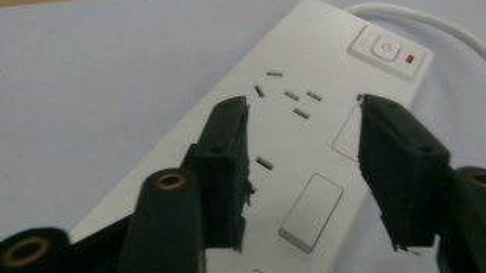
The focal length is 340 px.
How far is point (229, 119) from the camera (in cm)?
8.9
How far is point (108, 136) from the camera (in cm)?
17.3
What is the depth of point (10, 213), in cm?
14.7
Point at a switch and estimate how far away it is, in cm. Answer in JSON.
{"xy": [306, 220], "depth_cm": 12.9}
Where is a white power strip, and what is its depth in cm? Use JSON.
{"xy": [327, 59], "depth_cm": 18.3}
